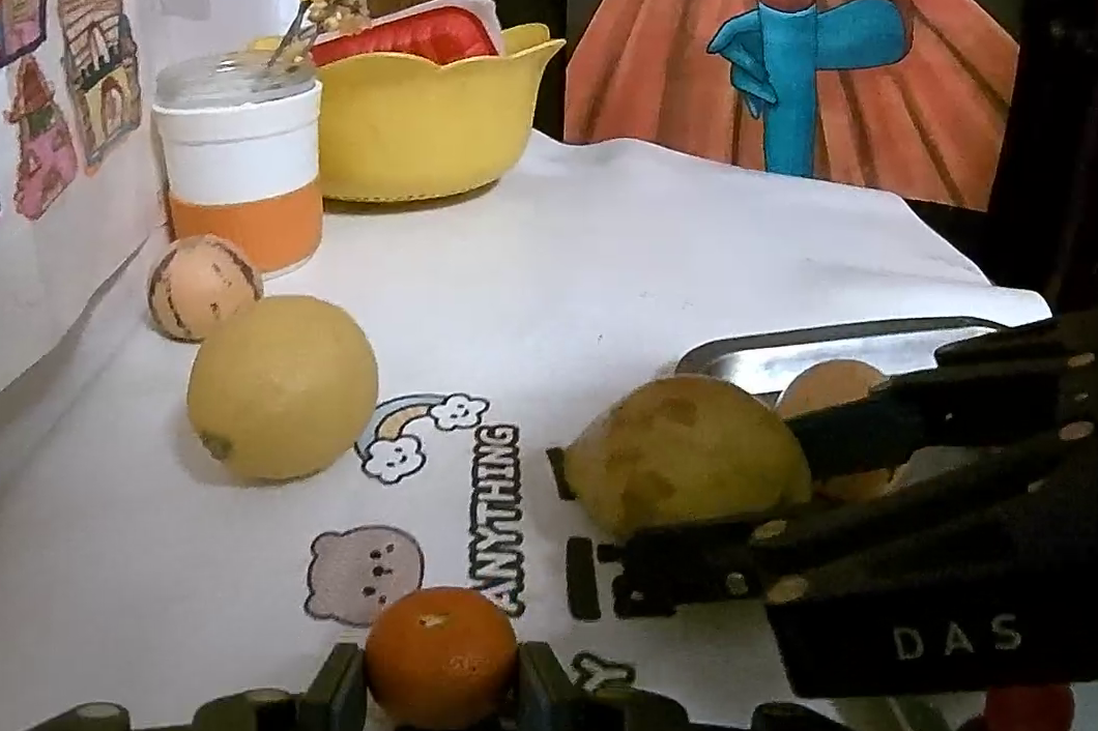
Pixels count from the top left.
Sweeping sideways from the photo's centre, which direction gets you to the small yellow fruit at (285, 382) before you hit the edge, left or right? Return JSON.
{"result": "left"}

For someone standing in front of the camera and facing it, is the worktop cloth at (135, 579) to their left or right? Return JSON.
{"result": "right"}

